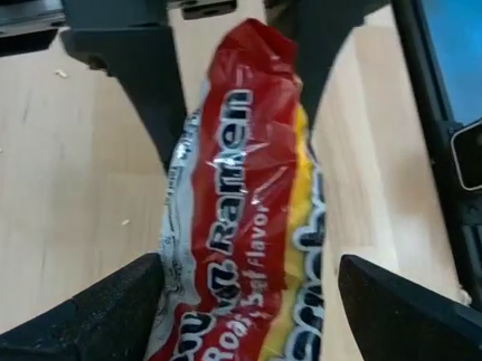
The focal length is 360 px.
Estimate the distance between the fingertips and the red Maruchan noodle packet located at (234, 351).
around 3.1 centimetres
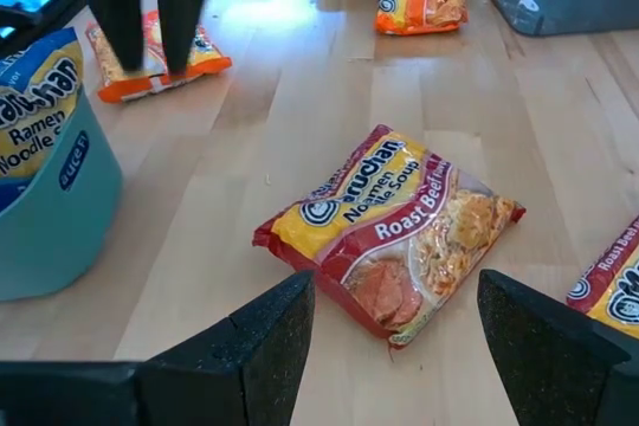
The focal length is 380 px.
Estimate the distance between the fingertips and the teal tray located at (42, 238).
around 22.9 centimetres
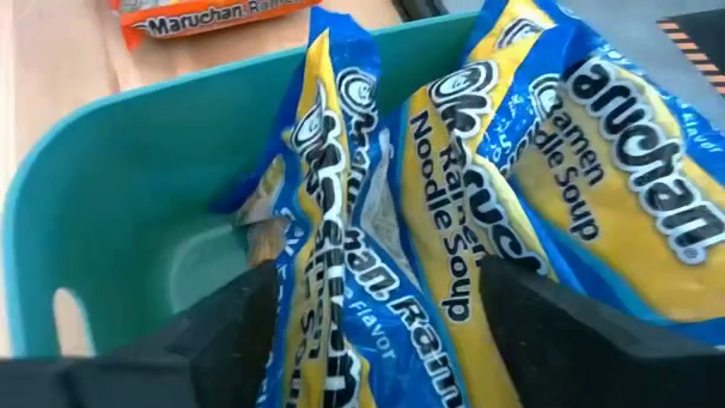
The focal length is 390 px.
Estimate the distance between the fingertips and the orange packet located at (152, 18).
around 19.3 centimetres
